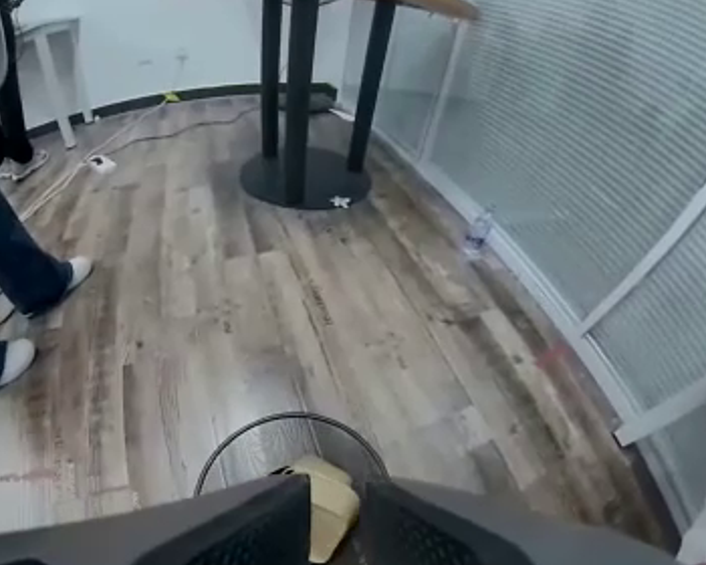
What's the depth of pixel (x=416, y=172) in this frame? Tell me briefly. About 1.53 m.
What's the depth of pixel (x=347, y=164) in this frame? Tell me briefly. About 1.39 m.
What's the depth of pixel (x=124, y=85) in this frame? Tell me briefly. About 1.71 m.
What's the depth of pixel (x=341, y=128) in this frame? Tell me briefly. About 1.83 m.
What's the depth of pixel (x=563, y=255) in this frame? Tell me briefly. About 0.90 m.
What's the depth of pixel (x=275, y=63) in this frame? Tell me briefly. About 1.11 m.
Please determine how far apart pixel (x=124, y=85) and pixel (x=563, y=255) are. Tell me briefly. Somewhere around 2.77 m.
Could you work out the distance between pixel (x=275, y=63) and pixel (x=416, y=172)? Tell me briefly. Best guess: 0.82 m.
